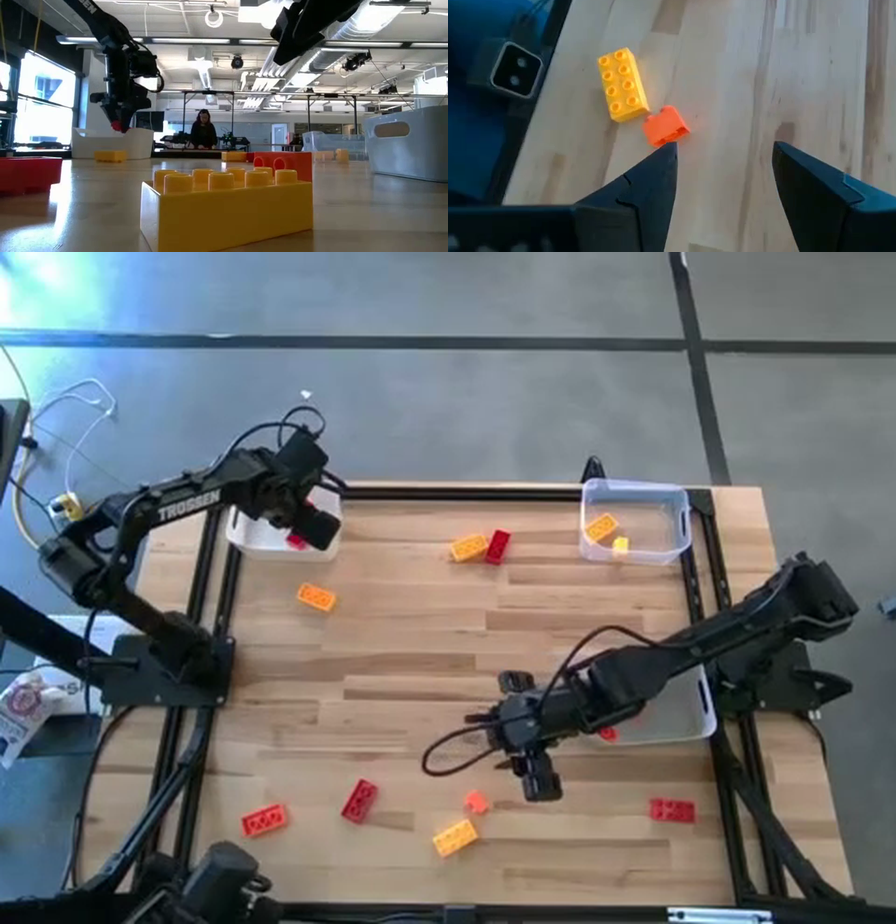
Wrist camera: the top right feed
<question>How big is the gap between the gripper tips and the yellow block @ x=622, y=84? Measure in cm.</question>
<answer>It's 16.2 cm.</answer>
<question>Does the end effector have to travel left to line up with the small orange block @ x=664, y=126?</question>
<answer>Yes.</answer>
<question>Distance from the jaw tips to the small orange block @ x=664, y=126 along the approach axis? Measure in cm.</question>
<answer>10.1 cm along the approach axis.</answer>
